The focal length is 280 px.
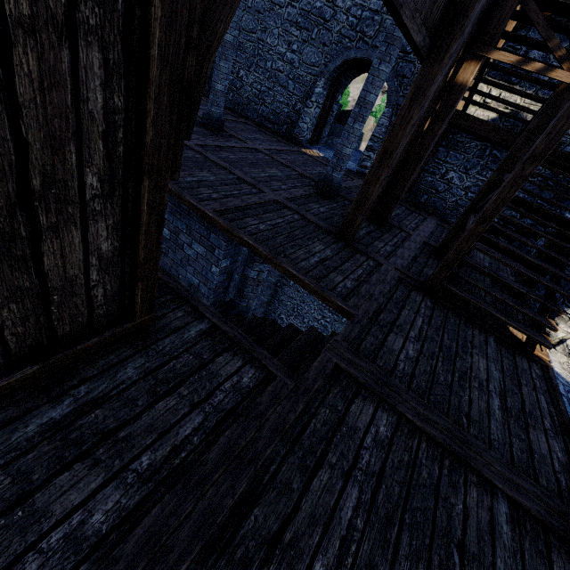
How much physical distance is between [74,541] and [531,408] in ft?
15.6

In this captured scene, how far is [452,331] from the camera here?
447 centimetres

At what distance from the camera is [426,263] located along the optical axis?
6531mm

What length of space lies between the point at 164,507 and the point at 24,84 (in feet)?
7.05

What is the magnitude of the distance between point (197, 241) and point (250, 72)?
1212 cm

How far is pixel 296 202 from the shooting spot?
263 inches

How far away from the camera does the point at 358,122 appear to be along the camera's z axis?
6.98 m

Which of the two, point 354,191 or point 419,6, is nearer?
point 419,6

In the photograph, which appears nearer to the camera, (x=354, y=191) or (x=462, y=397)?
(x=462, y=397)

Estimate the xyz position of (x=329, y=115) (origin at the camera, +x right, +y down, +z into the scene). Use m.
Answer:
(2.01, -7.75, 13.02)

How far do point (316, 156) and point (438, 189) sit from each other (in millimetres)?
5058

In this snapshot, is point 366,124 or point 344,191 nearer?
point 344,191

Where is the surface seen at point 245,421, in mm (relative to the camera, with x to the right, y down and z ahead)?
(-307, 1058, 2205)

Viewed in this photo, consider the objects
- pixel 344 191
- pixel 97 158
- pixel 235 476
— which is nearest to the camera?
pixel 97 158

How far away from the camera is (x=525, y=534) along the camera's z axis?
90.7 inches

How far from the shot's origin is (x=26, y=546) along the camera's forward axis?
4.57 ft

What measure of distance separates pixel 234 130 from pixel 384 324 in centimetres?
970

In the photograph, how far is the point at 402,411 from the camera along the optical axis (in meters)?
2.82

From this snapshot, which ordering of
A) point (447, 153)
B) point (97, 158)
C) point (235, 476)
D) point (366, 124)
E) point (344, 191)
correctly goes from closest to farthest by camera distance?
point (97, 158) < point (235, 476) < point (344, 191) < point (447, 153) < point (366, 124)

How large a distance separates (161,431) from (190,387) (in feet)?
1.24

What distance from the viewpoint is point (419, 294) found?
5102mm

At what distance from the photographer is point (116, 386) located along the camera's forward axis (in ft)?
6.92

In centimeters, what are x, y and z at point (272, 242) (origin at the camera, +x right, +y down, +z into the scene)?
(-20, -70, 472)
